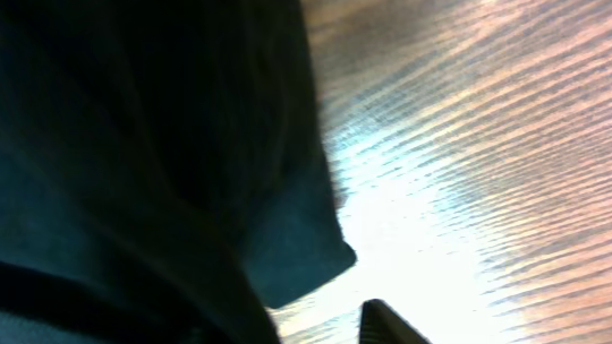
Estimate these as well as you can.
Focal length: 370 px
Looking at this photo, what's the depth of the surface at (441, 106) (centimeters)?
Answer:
12.7 cm.
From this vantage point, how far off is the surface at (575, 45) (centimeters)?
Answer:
11.7 cm.
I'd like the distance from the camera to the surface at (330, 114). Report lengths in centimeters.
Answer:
12.9 cm.
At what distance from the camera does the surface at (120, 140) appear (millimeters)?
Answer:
115 mm.
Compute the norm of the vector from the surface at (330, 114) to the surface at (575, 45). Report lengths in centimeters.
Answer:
7.6 cm.
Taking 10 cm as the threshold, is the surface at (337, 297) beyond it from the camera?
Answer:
Yes.
